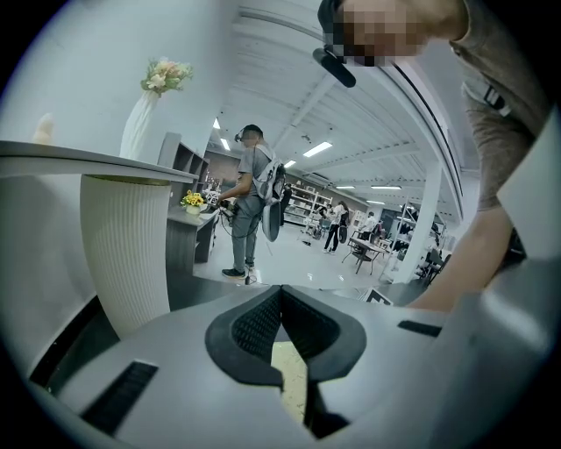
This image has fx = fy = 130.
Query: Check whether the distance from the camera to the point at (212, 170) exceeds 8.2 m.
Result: no
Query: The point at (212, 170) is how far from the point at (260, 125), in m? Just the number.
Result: 2.41
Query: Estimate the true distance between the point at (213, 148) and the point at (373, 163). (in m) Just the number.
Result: 5.38
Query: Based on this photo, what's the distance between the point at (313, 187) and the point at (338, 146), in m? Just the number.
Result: 1.90
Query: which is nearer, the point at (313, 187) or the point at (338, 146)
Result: point at (338, 146)
